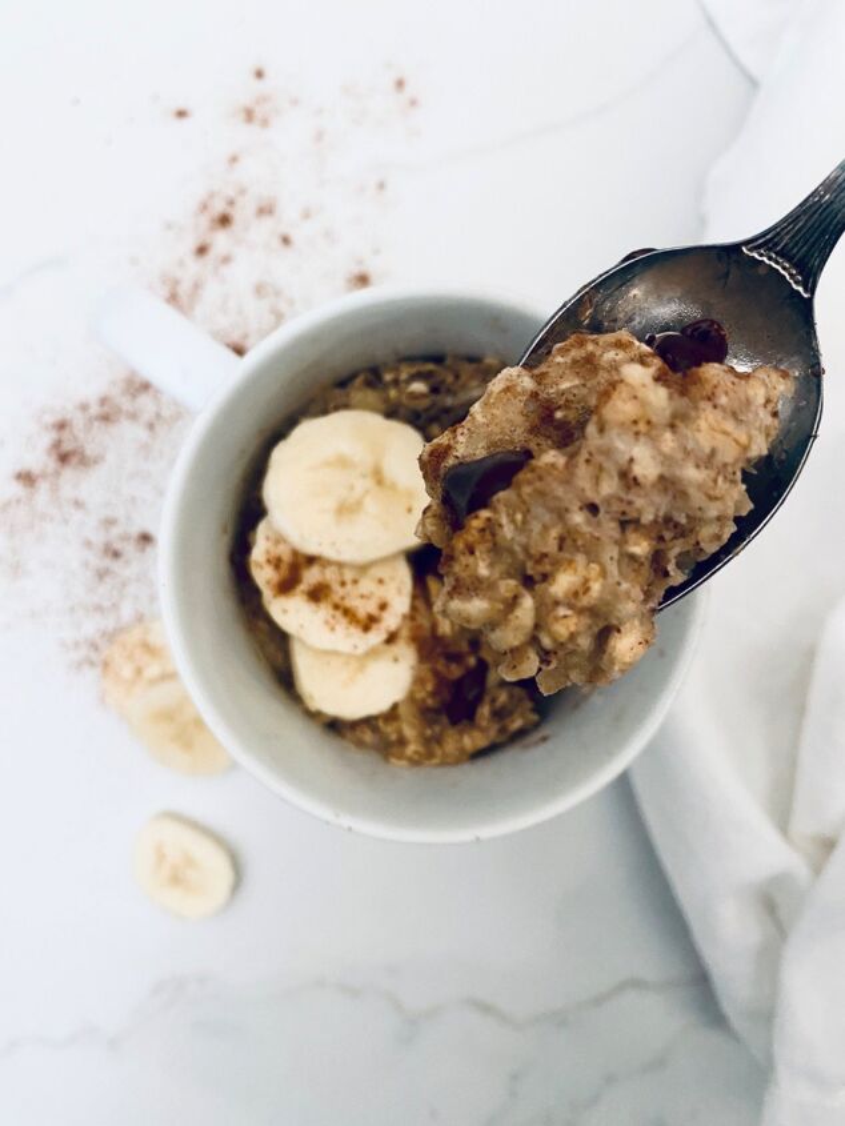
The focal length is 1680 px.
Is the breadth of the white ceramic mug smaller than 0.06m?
Nope.
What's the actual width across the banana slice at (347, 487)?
The banana slice at (347, 487): about 0.03m.
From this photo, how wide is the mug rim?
Probably around 0.10m.
